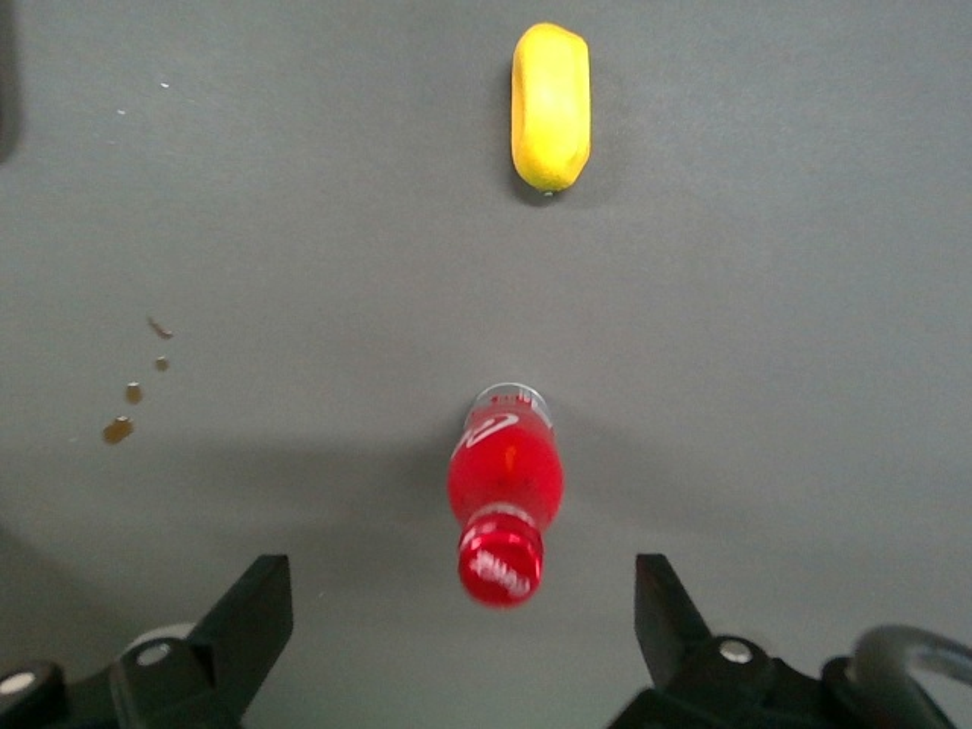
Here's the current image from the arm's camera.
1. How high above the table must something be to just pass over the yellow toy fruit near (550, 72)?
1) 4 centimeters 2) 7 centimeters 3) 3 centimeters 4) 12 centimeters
1
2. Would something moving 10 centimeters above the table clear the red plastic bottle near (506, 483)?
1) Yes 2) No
2
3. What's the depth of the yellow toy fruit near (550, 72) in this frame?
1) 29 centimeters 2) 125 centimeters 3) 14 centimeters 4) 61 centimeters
1
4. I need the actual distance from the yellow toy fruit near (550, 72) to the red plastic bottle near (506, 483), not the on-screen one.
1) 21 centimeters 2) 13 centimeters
1
